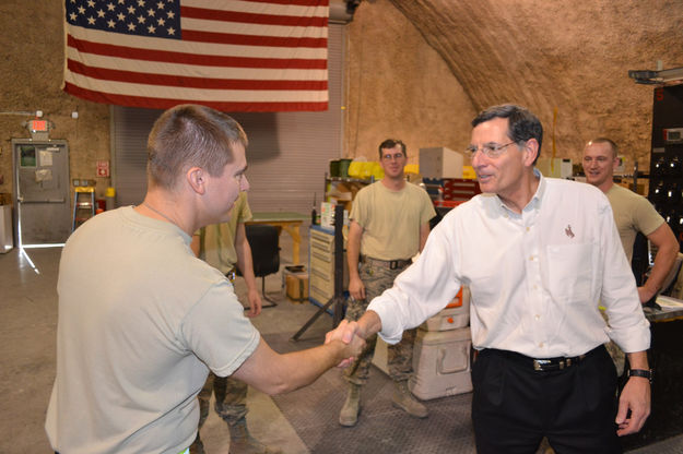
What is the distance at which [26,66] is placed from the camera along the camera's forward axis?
985 cm

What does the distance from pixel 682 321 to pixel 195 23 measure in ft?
28.7

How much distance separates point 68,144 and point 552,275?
35.5 ft

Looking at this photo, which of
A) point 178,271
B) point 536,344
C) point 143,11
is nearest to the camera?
point 178,271

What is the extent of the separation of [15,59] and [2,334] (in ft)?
23.7

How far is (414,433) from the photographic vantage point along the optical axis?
3.14 metres

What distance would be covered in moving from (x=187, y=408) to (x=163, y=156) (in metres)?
0.63

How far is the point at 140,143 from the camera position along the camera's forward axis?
10664 millimetres

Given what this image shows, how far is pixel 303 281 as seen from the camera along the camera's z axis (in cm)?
618

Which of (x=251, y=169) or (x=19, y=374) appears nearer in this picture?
(x=19, y=374)

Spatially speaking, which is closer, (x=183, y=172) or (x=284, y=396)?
(x=183, y=172)

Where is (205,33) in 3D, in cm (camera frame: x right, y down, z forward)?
(-248, -354, 903)

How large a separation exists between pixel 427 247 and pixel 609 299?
0.66 meters

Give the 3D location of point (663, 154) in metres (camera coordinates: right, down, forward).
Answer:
(4.08, -0.92, 6.26)

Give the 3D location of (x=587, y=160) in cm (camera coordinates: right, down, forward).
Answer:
(169, -45, 340)

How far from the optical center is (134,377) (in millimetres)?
1121

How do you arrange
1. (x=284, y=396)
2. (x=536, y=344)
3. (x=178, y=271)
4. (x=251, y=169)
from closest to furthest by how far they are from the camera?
(x=178, y=271)
(x=536, y=344)
(x=284, y=396)
(x=251, y=169)

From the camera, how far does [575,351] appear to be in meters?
1.68

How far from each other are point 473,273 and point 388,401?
2150 millimetres

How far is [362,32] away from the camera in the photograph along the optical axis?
12.0 metres

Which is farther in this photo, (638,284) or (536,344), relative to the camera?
(638,284)

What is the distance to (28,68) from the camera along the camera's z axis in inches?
388

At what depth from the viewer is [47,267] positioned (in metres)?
8.20
